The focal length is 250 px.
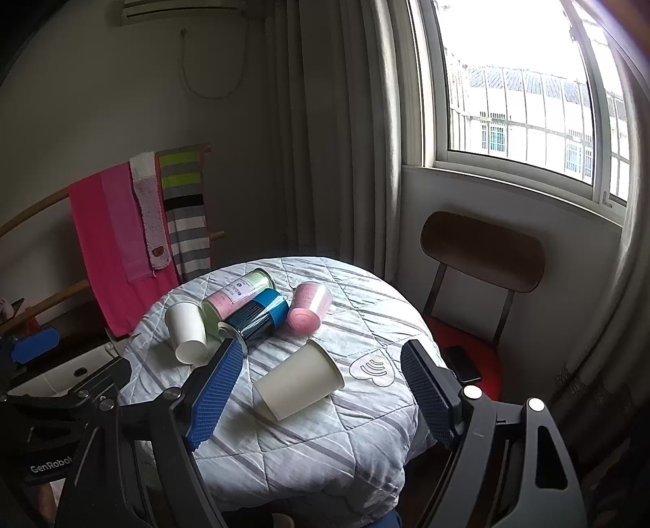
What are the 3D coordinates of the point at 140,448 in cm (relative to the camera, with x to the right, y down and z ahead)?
(-23.3, 22.1, 20.2)

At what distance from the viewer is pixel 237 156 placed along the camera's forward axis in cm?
141.0

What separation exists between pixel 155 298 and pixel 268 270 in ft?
2.770

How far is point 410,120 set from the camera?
2.570 ft

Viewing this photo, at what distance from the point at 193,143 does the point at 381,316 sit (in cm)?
146.5

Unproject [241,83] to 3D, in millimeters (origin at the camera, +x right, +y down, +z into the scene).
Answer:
(-520, -1278, 1217)

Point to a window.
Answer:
(523, 89)

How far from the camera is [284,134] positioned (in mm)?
1213

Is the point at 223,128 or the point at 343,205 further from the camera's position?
the point at 223,128

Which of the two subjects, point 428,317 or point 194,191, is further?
point 194,191

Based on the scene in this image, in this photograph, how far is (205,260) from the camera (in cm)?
119.7

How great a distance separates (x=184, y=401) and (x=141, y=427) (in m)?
0.020

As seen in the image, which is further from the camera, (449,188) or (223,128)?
(223,128)

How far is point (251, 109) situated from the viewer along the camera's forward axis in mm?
1338

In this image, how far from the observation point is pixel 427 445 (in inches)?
12.90

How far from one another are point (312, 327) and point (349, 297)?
4.96 inches

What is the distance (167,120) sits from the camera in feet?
3.434

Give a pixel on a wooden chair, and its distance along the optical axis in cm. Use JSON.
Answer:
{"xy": [484, 252], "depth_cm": 67.4}

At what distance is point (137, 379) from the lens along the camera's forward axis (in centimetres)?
29.7
